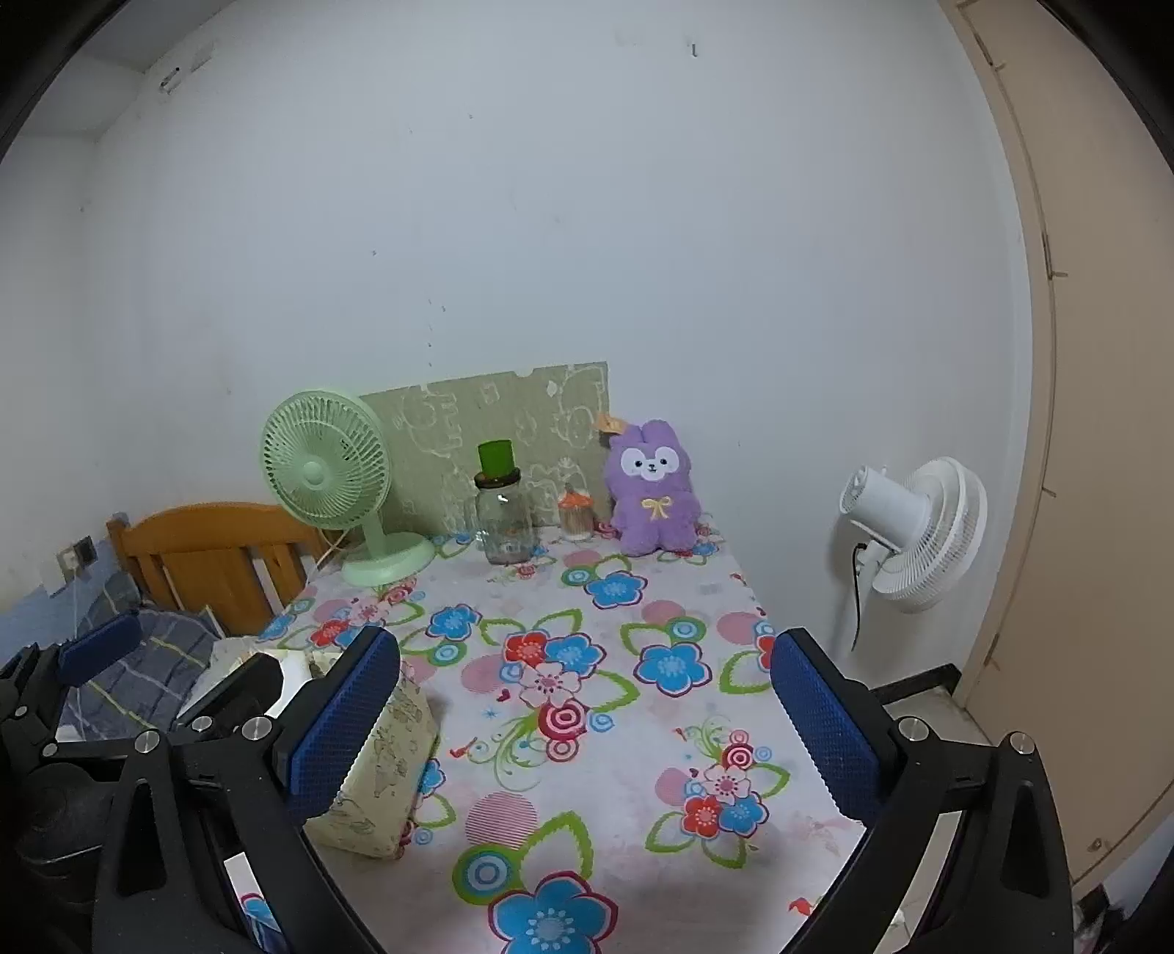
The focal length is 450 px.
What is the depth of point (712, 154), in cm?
59.2
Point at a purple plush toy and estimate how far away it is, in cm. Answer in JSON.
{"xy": [646, 472], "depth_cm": 69.4}
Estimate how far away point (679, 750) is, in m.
0.344
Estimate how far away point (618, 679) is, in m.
0.440
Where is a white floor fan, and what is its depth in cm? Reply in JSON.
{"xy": [927, 525], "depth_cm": 60.5}
